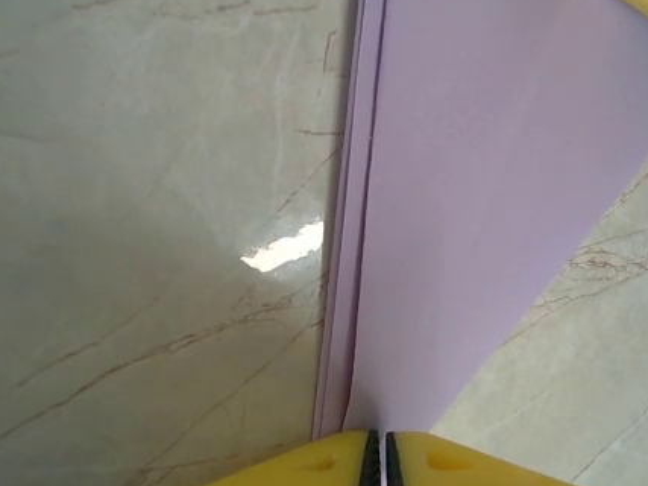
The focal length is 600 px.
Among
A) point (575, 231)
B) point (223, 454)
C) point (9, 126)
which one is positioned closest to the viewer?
point (9, 126)

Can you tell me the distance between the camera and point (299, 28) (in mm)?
70

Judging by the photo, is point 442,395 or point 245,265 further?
point 442,395

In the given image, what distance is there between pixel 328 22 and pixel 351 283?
35 millimetres

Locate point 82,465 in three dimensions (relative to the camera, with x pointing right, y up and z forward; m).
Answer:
(-0.028, -0.026, 0.071)

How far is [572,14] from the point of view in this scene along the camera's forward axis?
9.3cm

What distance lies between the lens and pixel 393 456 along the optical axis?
0.08m

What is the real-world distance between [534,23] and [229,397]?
0.07m

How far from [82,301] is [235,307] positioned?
0.02 m

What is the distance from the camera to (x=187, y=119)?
67 mm

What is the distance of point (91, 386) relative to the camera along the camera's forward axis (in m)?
0.07

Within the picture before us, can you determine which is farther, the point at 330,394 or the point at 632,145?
the point at 632,145

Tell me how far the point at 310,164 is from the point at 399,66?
18mm

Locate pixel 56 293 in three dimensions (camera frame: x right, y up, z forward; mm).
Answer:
(-28, -5, 65)

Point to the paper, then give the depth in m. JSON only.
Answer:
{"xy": [490, 143], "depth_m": 0.091}

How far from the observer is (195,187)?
6.9 centimetres

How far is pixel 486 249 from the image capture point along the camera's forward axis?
9.7 centimetres

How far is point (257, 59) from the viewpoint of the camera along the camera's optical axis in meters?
0.07
